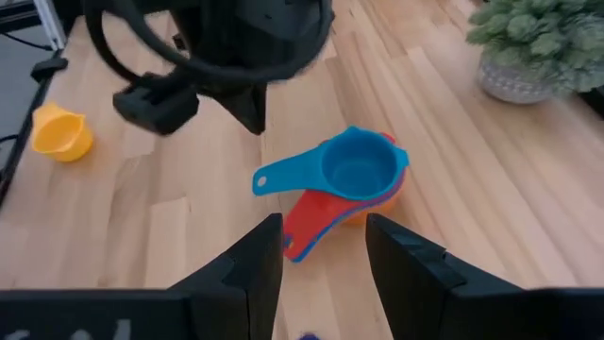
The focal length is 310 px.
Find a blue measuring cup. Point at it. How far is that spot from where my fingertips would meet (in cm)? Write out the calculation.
Where the fingertips would meet: at (328, 224), depth ≈ 10.9 cm
Blue measuring cup: at (351, 168), depth ≈ 30.4 cm
Forward = object depth - fingertip depth = 30.4 - 10.9 = 19.5 cm
Right of the fingertips ≈ 4.2 cm
Down from the fingertips ≈ -2.2 cm
Total distance = √(forward² + right² + down²) = √(19.5² + 4.2² + (-2.2)²) = 20.1 cm
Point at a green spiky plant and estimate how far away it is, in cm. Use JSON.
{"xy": [540, 36], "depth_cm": 28.2}
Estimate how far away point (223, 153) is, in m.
0.383
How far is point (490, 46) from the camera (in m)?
0.317
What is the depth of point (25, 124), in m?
0.461
